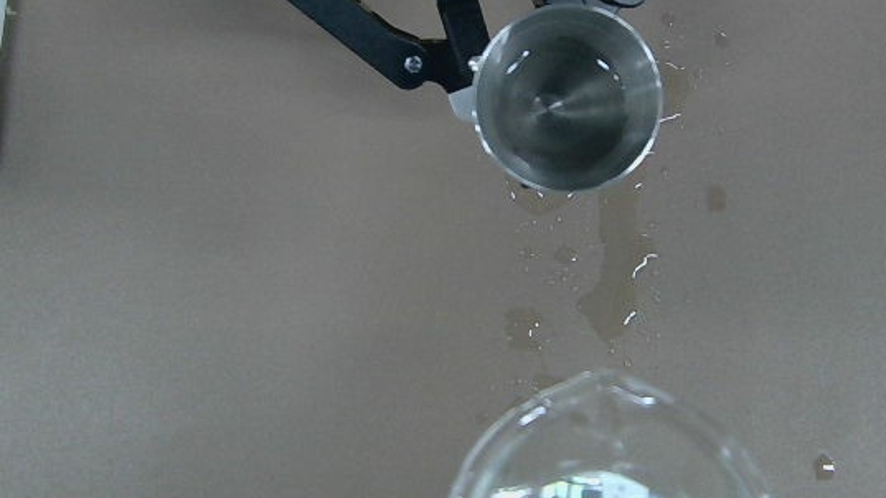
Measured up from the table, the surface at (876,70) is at 0 millimetres.
